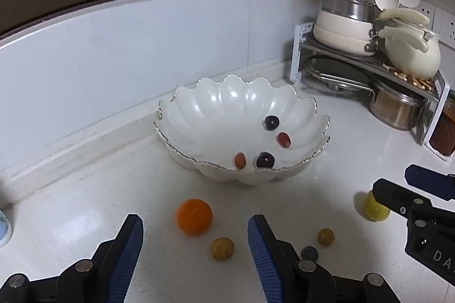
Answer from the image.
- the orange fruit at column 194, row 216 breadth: 45 mm
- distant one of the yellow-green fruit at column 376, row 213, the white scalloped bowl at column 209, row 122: the white scalloped bowl
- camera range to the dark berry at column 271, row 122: 424 mm
